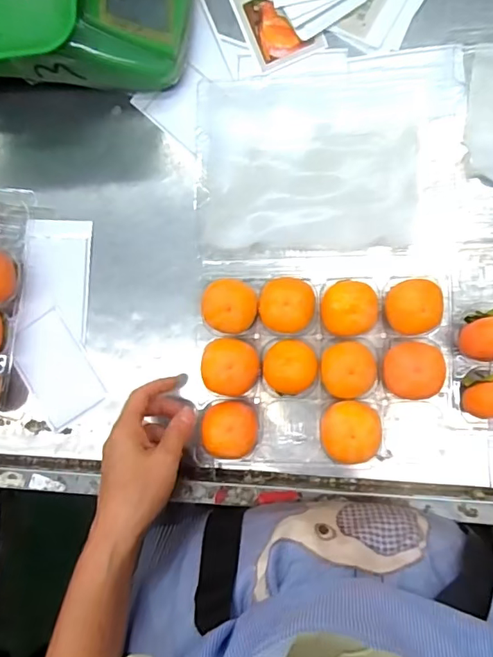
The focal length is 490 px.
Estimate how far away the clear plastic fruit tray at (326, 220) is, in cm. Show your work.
Edges: (332, 66), (329, 464)
True size ≈ 34.9 cm
Size in pixels = √((332 − 329)² + (464 − 66)²) = 398 px
Depth = focal length × true size / size in pixels = 490 × 34.9 / 398 = 43.0 cm
